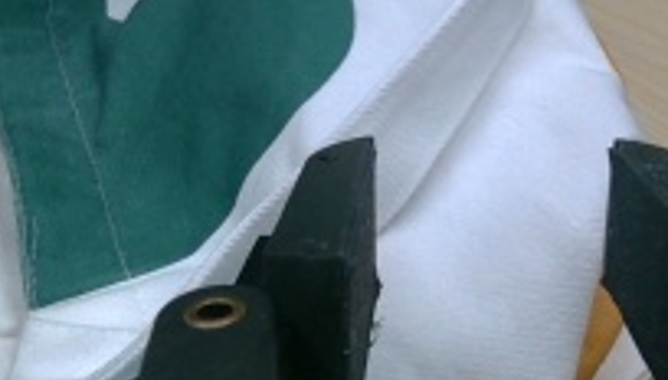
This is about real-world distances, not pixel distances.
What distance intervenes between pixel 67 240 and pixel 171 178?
0.110ft

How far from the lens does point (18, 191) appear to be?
23.0 cm

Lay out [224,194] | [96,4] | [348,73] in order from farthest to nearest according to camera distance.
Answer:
[96,4], [224,194], [348,73]

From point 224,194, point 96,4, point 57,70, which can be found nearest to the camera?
point 224,194

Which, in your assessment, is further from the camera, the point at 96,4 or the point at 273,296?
the point at 96,4

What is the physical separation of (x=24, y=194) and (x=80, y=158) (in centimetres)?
1.9

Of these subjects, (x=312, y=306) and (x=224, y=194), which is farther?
(x=224, y=194)

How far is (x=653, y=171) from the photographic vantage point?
8.6 centimetres

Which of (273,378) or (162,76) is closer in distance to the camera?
(273,378)

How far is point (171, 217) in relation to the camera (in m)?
0.215

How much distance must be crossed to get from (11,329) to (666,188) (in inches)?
7.05

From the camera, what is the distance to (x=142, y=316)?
0.198m

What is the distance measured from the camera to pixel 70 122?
0.244 metres

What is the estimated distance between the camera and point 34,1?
0.282 m

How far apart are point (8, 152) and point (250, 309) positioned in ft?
0.636

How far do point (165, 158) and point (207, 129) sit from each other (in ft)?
0.064

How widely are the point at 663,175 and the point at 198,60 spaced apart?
16.2cm

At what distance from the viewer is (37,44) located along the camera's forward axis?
269 millimetres

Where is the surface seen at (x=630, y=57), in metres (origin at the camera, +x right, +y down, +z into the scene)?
(0.140, -0.063, 0.319)

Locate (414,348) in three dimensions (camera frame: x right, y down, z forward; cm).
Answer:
(1.7, 3.2, 14.5)

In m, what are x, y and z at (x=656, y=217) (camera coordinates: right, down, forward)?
(0.038, 0.003, 0.080)

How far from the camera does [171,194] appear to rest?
0.710 ft

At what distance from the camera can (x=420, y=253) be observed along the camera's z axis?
157mm
